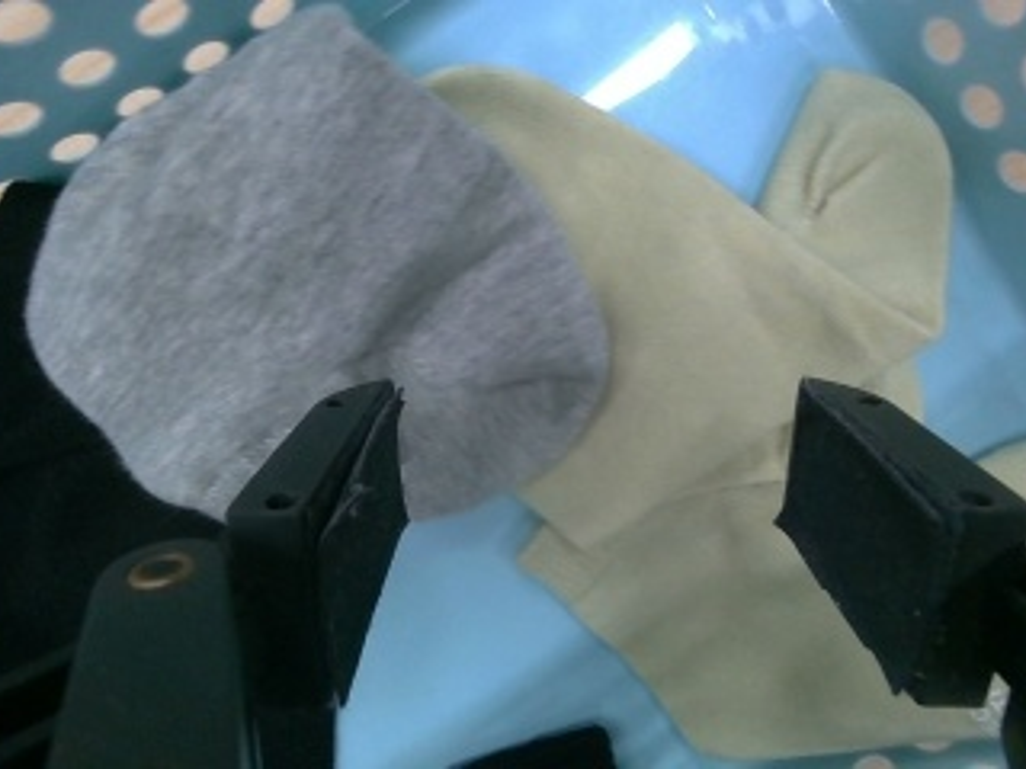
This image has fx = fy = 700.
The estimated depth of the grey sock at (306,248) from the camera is 11.1 cm.
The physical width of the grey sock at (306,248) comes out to 8.1 cm.
